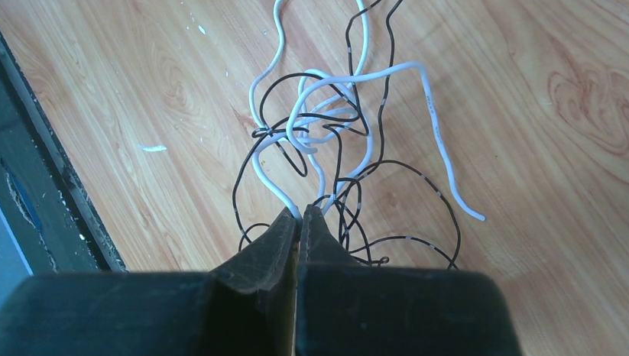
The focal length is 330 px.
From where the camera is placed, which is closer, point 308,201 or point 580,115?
point 580,115

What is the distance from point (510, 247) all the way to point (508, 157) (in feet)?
0.155

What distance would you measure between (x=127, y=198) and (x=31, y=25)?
201 mm

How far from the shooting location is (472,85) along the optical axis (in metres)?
0.166

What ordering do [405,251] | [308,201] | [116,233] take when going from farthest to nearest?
[116,233]
[308,201]
[405,251]

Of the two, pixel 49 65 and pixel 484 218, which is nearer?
pixel 484 218

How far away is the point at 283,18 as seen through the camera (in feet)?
0.668

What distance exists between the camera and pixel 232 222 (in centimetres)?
24.9

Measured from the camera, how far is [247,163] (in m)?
0.234

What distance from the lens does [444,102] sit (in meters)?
0.173

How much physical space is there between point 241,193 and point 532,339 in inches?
7.75

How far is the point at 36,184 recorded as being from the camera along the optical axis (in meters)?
0.356

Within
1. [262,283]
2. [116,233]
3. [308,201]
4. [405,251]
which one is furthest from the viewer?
[116,233]

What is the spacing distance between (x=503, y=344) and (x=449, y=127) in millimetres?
160

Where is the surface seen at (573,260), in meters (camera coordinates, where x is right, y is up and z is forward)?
(0.127, -0.041, 0.160)

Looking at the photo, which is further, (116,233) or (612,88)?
(116,233)

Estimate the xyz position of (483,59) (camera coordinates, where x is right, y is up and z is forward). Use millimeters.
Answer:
(84, 59, 162)

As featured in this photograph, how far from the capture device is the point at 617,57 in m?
0.141

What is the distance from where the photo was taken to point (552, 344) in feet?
0.560

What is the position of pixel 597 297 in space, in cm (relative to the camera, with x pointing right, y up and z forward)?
(13.7, -5.8, 15.9)

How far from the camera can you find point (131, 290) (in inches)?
1.27

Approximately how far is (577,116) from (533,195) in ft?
0.134

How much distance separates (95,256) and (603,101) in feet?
1.380
